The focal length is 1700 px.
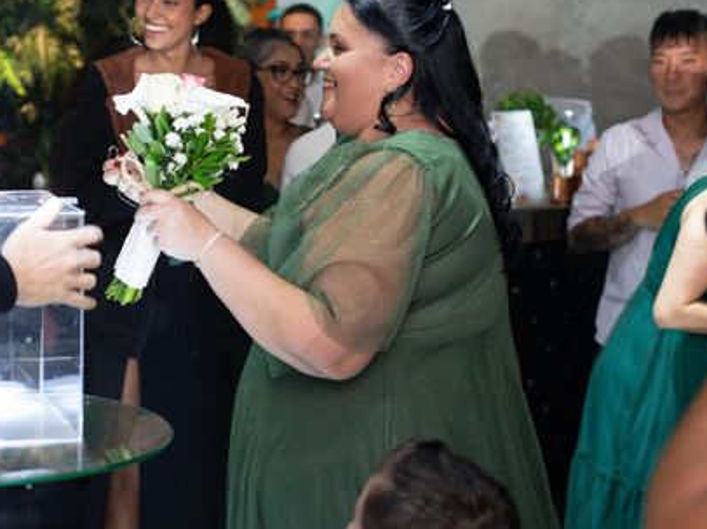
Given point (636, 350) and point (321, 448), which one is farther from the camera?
point (636, 350)

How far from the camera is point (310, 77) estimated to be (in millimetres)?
6713

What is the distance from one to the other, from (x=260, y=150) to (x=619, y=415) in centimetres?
133

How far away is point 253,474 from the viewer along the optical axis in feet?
10.1

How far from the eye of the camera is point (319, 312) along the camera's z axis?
2837 millimetres

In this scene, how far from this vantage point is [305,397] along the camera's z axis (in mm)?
3025

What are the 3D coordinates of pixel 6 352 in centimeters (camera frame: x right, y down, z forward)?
(-62, 16, 305)

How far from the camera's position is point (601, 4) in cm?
816

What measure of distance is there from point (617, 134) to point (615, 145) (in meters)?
0.04

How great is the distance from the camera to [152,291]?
4.71m

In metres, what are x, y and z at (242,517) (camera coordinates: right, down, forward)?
(-0.20, 0.47, 3.13)

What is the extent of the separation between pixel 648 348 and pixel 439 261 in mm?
1298

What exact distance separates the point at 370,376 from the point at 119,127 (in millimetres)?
1919

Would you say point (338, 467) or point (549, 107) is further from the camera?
point (549, 107)

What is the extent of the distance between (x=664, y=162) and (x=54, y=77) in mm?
2582

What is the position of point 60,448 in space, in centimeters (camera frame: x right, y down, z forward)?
(-51, 32, 295)

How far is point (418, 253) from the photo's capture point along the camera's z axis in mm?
2895

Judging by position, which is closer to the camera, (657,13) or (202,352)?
(202,352)

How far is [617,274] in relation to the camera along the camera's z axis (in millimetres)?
5525

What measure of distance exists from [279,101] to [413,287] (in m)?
2.79

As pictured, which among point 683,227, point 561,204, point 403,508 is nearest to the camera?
point 403,508

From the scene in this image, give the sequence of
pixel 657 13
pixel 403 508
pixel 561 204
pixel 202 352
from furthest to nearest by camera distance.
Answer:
pixel 657 13, pixel 561 204, pixel 202 352, pixel 403 508

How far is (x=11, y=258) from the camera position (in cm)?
261
